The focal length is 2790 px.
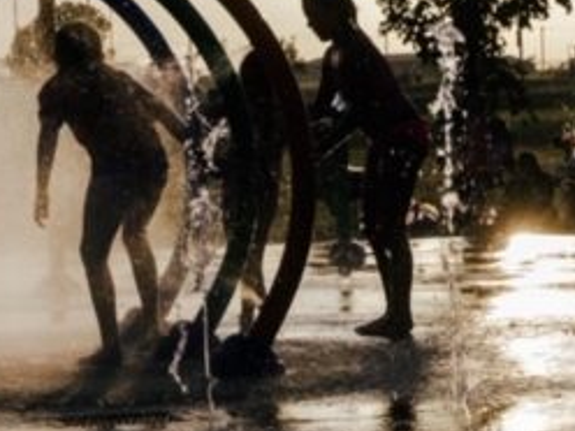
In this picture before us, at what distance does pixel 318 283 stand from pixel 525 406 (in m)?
8.07

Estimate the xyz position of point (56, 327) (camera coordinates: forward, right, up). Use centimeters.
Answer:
(1581, -131, -64)

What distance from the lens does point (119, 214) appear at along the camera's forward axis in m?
13.2

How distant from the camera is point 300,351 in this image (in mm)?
13553

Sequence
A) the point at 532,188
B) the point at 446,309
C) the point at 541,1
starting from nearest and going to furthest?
1. the point at 446,309
2. the point at 532,188
3. the point at 541,1

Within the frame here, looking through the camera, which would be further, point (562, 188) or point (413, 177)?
point (562, 188)

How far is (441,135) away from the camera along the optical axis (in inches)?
1723

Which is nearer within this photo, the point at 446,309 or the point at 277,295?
the point at 277,295

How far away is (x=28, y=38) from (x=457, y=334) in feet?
31.1

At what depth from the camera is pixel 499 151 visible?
92.6 feet

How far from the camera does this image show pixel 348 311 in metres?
16.1

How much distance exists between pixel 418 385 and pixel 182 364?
1.88 metres

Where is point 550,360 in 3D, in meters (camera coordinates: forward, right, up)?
(12.58, 1.18, -0.65)

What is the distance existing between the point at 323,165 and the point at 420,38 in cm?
1981

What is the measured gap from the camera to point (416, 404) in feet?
35.4

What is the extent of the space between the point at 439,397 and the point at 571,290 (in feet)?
20.1

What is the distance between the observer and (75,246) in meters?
25.3

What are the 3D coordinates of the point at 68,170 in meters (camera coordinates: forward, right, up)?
(24.73, -1.94, 0.40)

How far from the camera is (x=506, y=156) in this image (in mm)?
28342

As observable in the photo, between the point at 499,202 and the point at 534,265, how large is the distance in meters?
7.41

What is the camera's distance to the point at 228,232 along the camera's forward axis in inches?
574

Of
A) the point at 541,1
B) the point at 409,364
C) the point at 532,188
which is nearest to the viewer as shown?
the point at 409,364

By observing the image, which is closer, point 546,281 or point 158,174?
point 158,174
